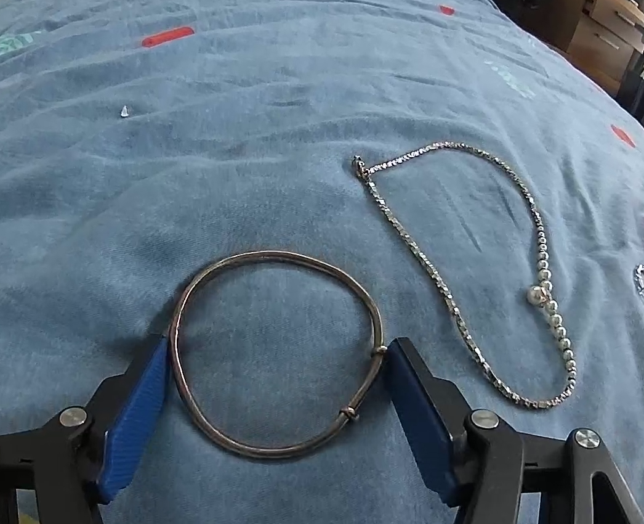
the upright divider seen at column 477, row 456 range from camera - not in this picture
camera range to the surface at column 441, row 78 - 273 millimeters
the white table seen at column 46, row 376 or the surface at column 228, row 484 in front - white table not visible
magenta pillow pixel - not in frame
